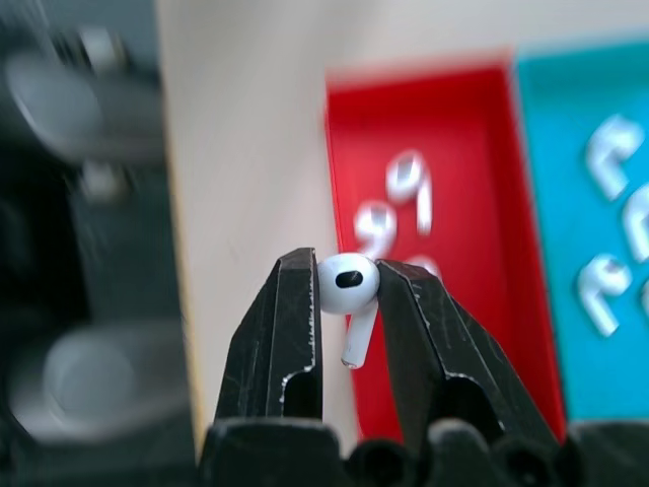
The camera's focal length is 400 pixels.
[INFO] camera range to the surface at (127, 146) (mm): 361
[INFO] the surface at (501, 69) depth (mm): 152
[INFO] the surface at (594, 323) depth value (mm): 164
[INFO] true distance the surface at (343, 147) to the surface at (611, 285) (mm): 125
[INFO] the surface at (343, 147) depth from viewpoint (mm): 183
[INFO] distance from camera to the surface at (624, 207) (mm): 169
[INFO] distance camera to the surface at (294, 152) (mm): 187
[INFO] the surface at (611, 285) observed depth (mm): 161
